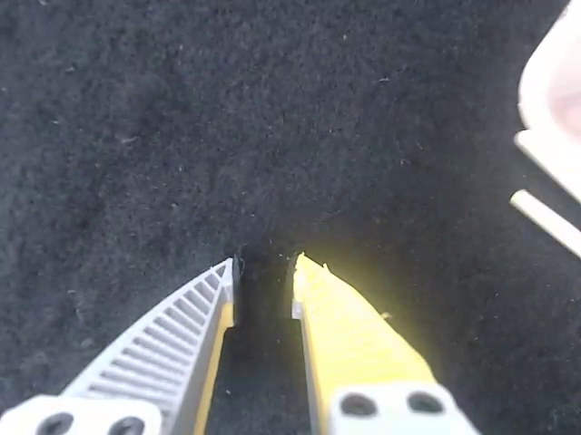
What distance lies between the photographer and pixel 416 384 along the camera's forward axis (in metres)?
0.075

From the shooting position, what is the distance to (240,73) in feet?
0.398

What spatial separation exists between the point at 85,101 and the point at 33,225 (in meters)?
0.038

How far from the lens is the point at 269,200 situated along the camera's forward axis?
124mm

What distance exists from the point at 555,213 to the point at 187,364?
12.2 cm

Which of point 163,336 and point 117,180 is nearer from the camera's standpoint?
point 163,336

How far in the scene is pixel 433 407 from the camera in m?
0.072

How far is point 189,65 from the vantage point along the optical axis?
0.120 m

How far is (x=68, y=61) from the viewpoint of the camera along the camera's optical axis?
11.6 centimetres

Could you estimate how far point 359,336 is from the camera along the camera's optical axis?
3.56 inches

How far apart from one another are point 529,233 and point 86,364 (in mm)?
142

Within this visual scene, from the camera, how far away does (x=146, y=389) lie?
0.253 feet

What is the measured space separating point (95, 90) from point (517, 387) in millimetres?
160

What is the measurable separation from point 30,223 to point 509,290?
14.7cm

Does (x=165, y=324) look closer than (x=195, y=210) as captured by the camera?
Yes

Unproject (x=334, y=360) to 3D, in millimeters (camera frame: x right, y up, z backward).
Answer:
(11, -30, -84)

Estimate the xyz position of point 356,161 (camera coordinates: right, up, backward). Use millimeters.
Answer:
(23, 16, -126)

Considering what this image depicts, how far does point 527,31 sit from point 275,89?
3.23 inches

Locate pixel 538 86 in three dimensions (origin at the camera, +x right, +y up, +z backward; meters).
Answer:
(0.081, 0.040, -0.130)

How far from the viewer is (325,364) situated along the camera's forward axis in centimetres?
8.3
